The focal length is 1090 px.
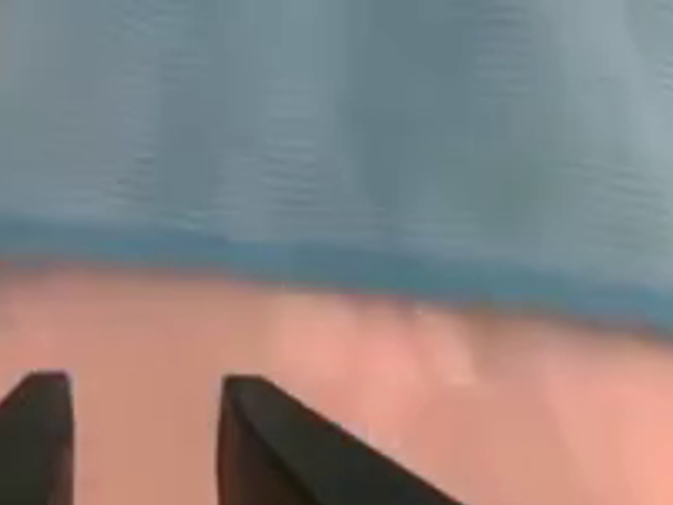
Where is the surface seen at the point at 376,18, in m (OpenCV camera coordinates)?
(0.005, -0.036, 0.173)

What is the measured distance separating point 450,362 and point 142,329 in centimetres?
4.6

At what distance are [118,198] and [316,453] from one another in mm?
87

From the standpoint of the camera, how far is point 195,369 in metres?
0.165

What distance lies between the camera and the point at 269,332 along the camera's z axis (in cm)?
16.6

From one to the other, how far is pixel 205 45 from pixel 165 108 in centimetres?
1.2

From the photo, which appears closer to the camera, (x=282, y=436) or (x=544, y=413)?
(x=282, y=436)

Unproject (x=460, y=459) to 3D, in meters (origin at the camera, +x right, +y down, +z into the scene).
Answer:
(0.017, 0.030, 0.169)

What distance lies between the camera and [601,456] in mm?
171

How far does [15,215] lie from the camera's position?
0.534 ft

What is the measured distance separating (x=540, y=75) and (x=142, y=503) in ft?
0.289

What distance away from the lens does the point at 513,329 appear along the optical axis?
17.1 centimetres

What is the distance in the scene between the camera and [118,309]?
0.537 ft

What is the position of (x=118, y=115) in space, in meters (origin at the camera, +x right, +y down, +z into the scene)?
(-0.034, -0.021, 0.166)

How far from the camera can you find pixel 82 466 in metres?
0.161

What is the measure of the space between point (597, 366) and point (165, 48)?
79mm

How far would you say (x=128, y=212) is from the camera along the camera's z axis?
0.165 meters

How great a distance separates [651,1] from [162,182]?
7.8 centimetres

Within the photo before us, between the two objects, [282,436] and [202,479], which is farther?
[202,479]

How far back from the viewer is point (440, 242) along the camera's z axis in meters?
0.171
